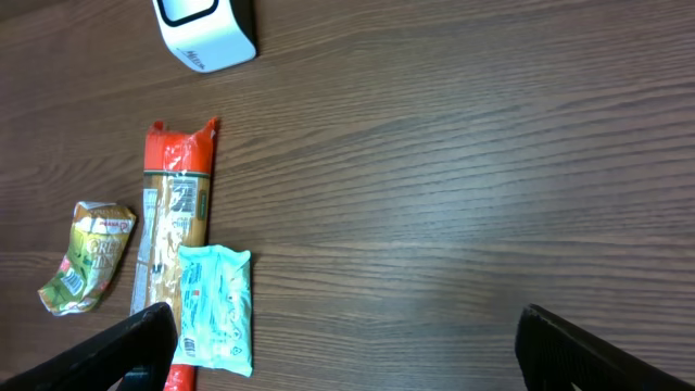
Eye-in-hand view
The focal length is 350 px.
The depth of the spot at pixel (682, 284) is 0.268 m.
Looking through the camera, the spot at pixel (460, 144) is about 0.329 m away.
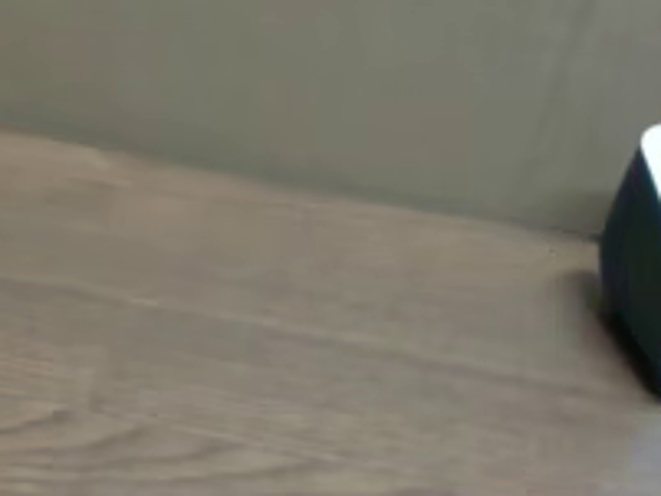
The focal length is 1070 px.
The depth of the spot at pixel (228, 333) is 0.471 m.
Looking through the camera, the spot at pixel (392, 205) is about 0.634 m away.
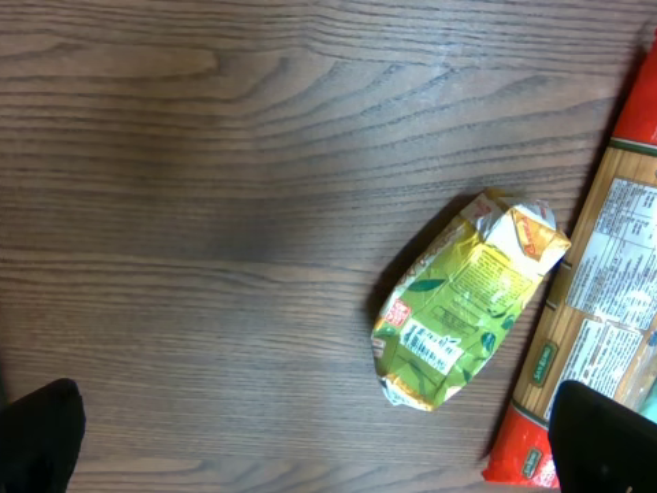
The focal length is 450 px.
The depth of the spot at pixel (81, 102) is 0.249 m.
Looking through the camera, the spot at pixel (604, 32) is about 0.252 m away.
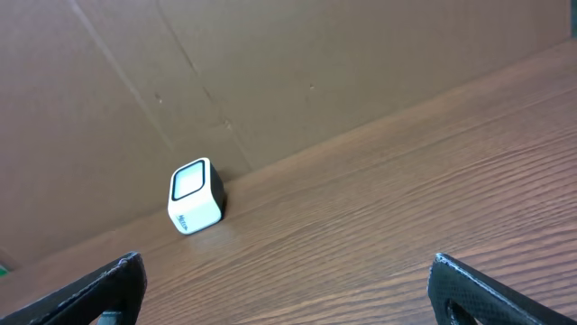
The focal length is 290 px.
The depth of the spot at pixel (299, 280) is 0.334 m.
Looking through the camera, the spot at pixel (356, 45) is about 0.542 m away.
